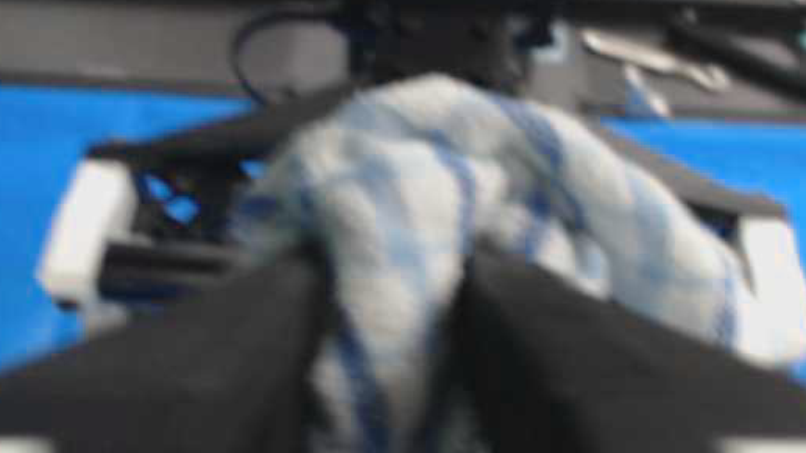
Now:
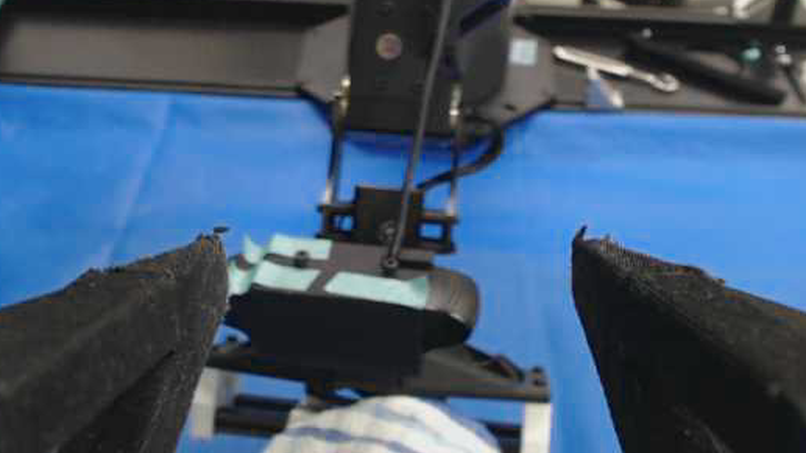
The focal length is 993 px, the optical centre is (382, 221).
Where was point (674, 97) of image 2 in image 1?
[724, 99]
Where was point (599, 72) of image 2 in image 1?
[638, 69]
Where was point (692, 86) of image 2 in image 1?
[743, 82]
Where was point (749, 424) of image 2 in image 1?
on the gripper
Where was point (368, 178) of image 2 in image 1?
hidden
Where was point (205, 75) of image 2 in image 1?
[183, 68]
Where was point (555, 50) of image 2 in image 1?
[585, 36]
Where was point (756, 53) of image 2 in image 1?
out of view
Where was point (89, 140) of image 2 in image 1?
[46, 154]
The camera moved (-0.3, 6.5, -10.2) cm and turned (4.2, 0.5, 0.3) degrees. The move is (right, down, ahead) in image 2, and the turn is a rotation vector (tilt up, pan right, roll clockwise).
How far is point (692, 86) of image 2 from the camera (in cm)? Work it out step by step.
Match in image 1: (743, 82)
Lens distortion: small
Corrected for the turn = (743, 82) rotated by (-4.2, -0.5, -0.3) degrees = (730, 154)
Shift in y = 154 - 86 = 68 px
Pixels from centre = 154 - 221 = -67 px
Depth = (focal length * move down - pixels from centre * move ahead) / shift = (993 * 6.5 - (-67) * (-10.2)) / 68 = (6454.5 - 683.4) / 68 = 5771.1 / 68 = 84.9 cm
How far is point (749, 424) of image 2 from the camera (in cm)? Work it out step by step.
Match in image 1: it moves with the camera, so can't triangulate
Depth ~ 9.9 cm
